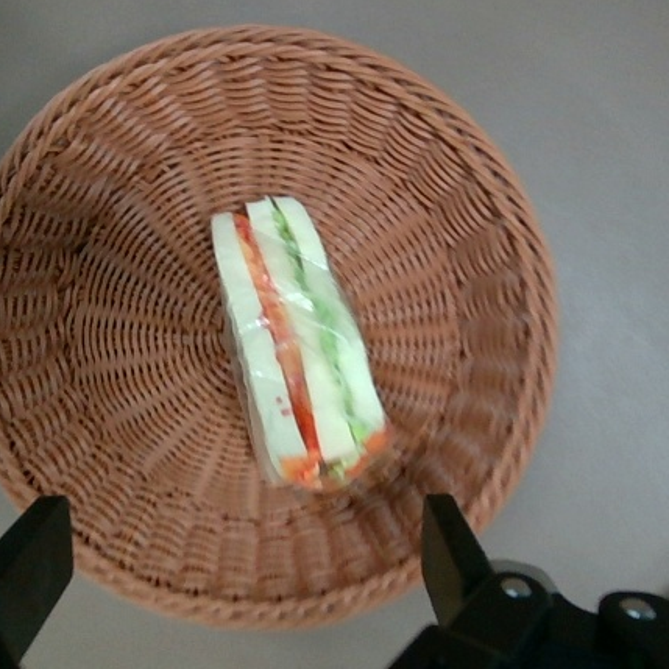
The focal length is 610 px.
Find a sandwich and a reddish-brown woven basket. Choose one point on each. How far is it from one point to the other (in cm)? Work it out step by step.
Sandwich: at (311, 396), depth ≈ 22.6 cm
Reddish-brown woven basket: at (99, 389), depth ≈ 33.6 cm
Gap across the image ≈ 12.1 cm
Depth gap = 33.6 - 22.6 = 11.0 cm
Straight-line distance = √(gap across the image² + depth gap²) = √(12.1² + 11.0²) = 16.4 cm
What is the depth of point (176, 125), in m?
0.311
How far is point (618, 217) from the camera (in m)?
0.330
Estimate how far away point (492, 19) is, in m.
0.323
